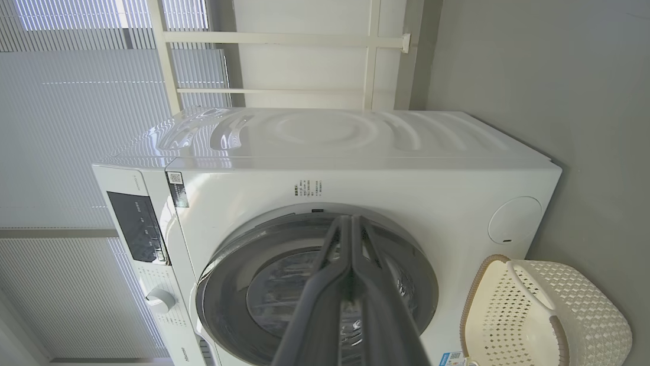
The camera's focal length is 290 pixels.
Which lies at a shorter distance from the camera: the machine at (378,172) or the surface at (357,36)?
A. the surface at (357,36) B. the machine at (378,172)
B
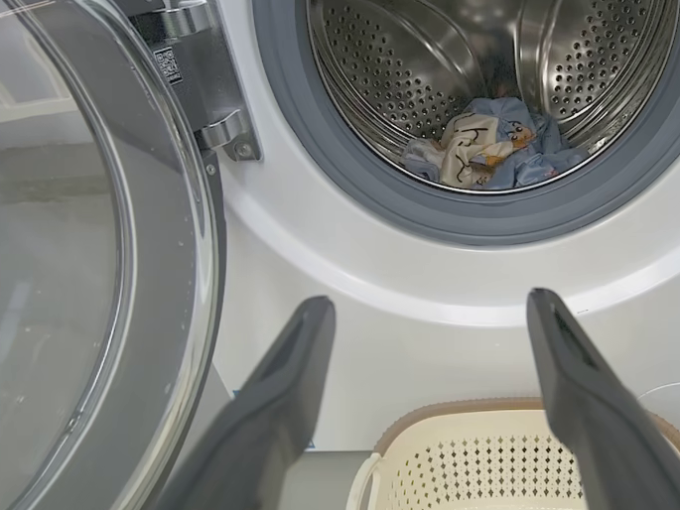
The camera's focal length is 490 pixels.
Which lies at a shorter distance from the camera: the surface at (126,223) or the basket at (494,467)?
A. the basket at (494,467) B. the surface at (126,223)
B
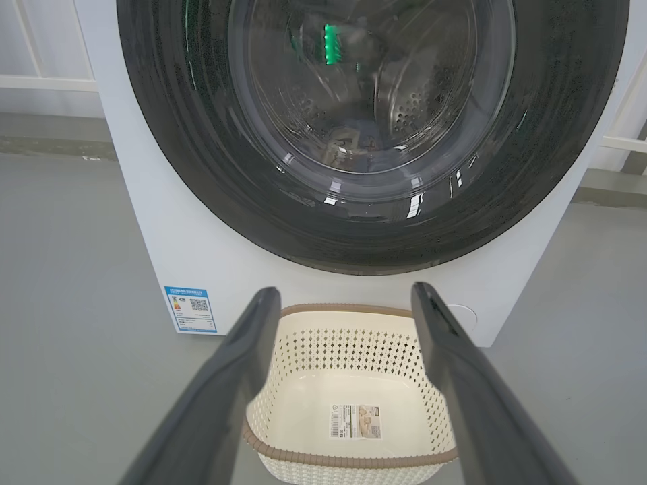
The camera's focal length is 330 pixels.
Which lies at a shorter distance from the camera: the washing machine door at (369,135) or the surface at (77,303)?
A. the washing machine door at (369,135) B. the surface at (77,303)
A
